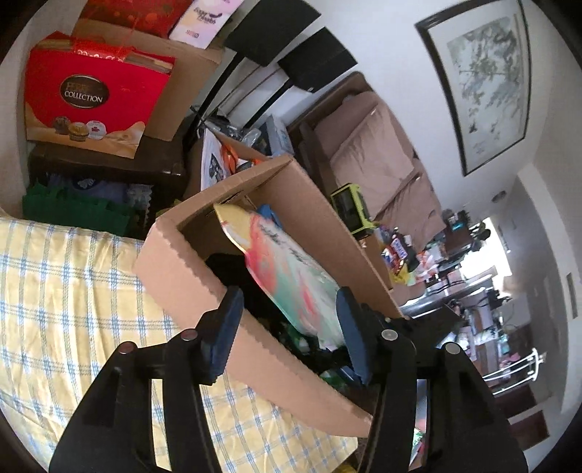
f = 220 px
**Question:** Find the distance between the brown sofa near [378, 160] and the camera. Roughly is fine. Reply in plain English.
**Answer:** I'd estimate 87 cm.

**Question:** Can you see the open cardboard box?
**Answer:** Yes.

